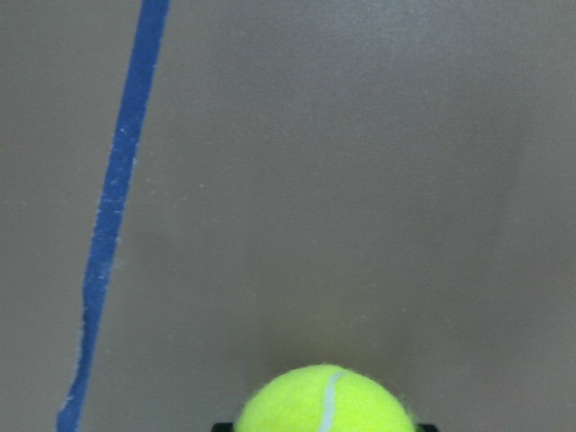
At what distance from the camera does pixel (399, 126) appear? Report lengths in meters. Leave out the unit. 0.164
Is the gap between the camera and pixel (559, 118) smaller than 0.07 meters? Nope.
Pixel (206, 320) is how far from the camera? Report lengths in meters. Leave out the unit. 0.174
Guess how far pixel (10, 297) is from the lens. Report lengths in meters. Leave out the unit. 0.172
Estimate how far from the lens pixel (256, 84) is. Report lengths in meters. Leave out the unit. 0.162
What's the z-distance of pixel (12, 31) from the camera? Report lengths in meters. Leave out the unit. 0.159
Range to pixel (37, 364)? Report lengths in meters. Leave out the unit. 0.176
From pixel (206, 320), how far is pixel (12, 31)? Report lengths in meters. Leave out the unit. 0.136
